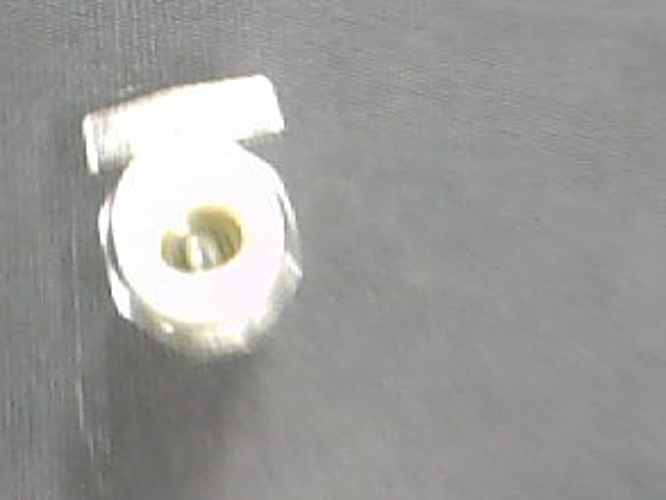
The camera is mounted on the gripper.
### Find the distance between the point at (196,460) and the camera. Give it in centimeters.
29.8 centimeters.

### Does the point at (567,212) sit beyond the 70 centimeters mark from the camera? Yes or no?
No.

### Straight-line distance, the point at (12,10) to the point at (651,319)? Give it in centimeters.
19.6 centimeters.

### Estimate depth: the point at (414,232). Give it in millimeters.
313 millimeters.

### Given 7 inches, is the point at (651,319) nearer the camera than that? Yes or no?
No.

